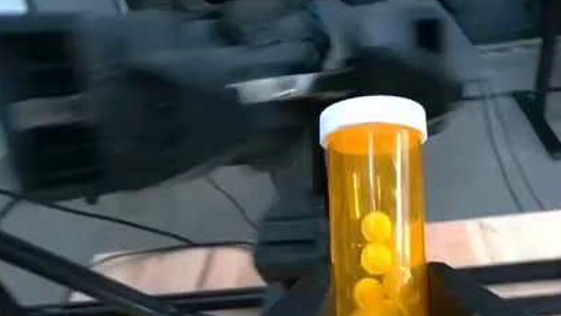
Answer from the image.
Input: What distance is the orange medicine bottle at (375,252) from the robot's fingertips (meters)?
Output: 0.013 m
